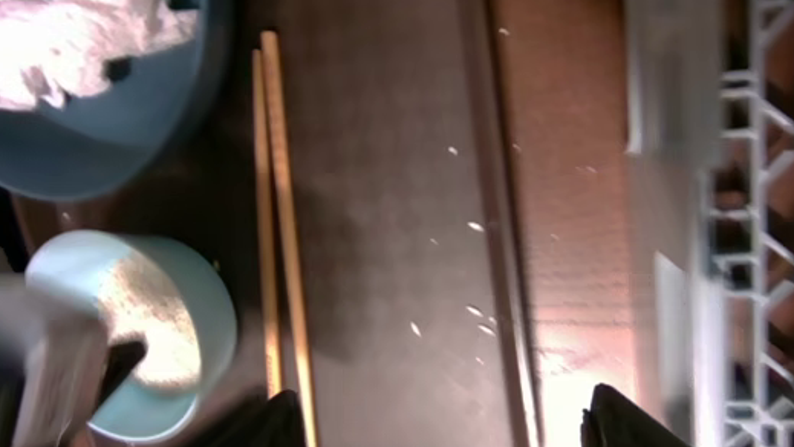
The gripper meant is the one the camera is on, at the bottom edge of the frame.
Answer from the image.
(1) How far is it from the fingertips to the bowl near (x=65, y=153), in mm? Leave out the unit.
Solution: 293
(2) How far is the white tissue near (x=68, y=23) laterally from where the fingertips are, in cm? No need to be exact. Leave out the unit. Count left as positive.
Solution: 18
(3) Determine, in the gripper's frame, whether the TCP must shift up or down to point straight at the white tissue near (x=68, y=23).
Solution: up
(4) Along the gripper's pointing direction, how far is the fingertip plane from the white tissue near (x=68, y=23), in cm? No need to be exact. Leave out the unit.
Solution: 19
